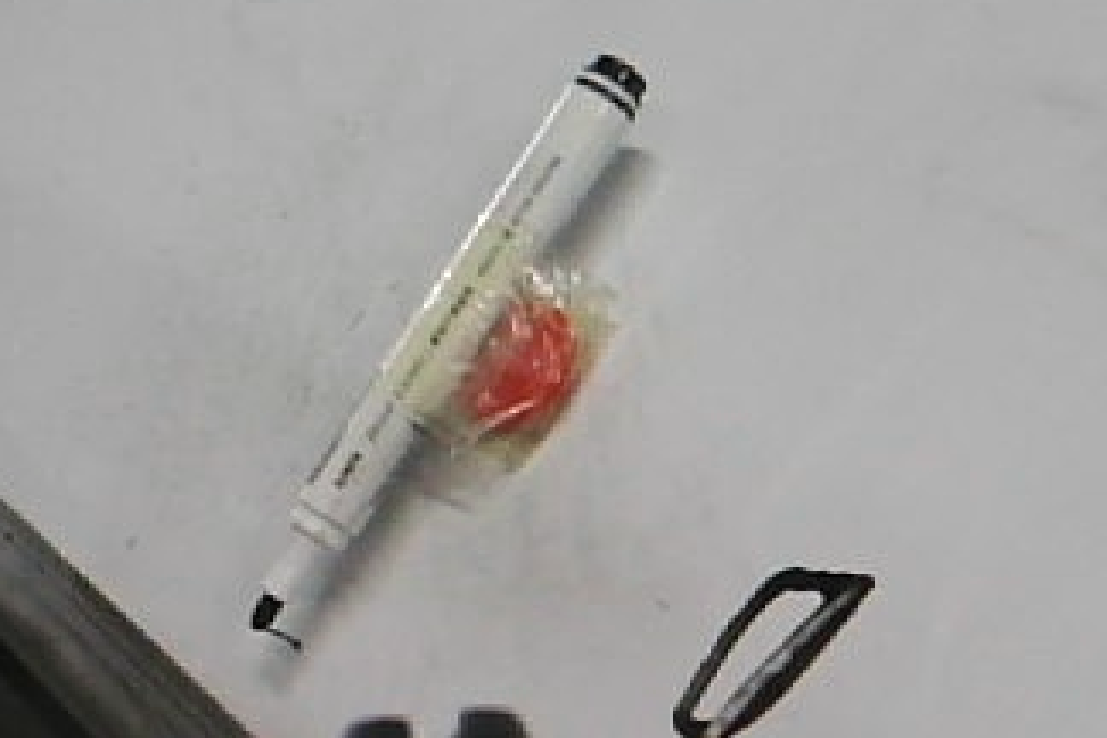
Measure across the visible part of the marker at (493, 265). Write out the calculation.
Physical span ≈ 14.3 cm
Edge pixels: (258, 630), (625, 62)
Span in pixels = √((625 - 258)² + (630 - 62)²) = 676 px
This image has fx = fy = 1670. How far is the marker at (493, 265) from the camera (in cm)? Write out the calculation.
Depth = focal length · physical span / span in pixels = 1670 · 14.3 / 676 = 35.3 cm
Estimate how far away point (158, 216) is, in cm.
45.8
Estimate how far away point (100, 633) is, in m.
0.384
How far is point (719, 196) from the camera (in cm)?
34.6
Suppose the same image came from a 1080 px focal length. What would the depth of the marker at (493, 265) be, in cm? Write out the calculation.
Depth = focal length · physical span / span in pixels = 1080 · 14.3 / 676 = 22.8 cm
